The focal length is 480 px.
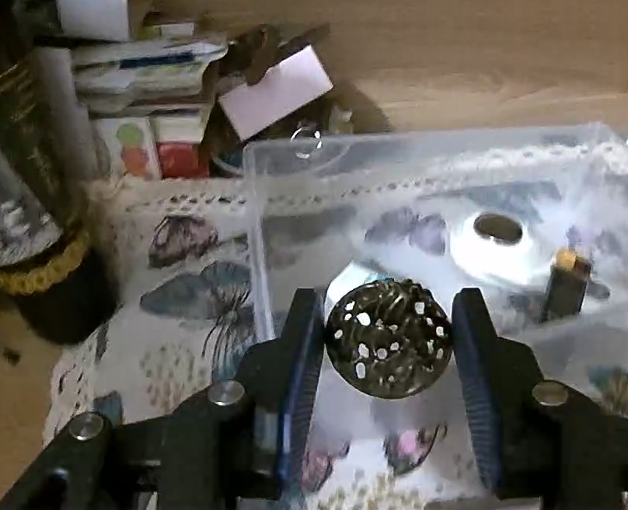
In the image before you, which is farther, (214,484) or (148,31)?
(148,31)

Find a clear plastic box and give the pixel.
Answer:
(437, 163)

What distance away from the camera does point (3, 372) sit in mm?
248

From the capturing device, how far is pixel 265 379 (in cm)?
9.1

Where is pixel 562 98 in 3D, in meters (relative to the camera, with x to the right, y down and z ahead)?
(0.250, -0.155, 0.417)

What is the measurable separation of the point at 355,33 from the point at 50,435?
0.354 metres

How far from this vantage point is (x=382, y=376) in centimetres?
11.4

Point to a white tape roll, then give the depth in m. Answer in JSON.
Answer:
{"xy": [496, 245], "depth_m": 0.261}

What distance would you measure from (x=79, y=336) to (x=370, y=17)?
31.2 cm

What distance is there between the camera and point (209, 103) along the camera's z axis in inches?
11.01

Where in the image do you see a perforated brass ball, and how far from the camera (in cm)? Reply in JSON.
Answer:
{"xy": [389, 338], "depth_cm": 11.3}

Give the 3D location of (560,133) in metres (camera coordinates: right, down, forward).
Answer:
(0.173, -0.083, 0.296)

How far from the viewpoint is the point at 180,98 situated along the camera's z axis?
0.848 ft

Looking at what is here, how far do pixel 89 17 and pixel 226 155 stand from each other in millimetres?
136

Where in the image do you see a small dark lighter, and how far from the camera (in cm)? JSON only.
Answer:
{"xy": [566, 288], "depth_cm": 24.2}

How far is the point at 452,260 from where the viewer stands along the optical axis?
0.304m

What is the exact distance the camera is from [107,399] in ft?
0.761

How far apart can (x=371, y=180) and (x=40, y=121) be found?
0.225 metres

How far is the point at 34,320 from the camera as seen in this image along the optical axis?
24.8cm

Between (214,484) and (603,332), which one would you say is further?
(603,332)

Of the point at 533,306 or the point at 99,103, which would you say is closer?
the point at 99,103
